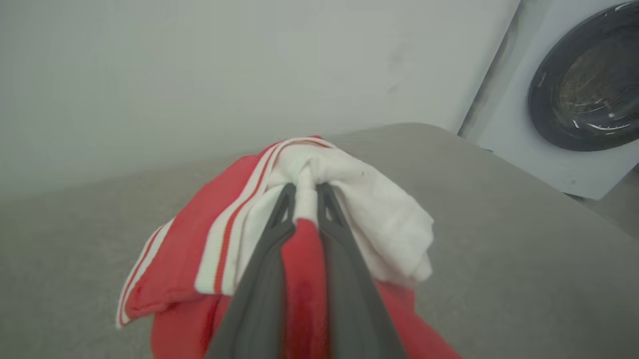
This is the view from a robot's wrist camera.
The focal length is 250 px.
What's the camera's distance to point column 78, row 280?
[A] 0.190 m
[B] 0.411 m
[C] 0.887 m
A
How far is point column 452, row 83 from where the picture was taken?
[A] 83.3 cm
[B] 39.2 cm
A
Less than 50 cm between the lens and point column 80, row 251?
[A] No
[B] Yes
B
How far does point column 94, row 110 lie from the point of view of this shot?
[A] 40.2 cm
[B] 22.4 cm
A
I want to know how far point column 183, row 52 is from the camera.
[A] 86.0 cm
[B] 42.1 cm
B
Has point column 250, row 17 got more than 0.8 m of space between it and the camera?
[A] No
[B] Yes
A
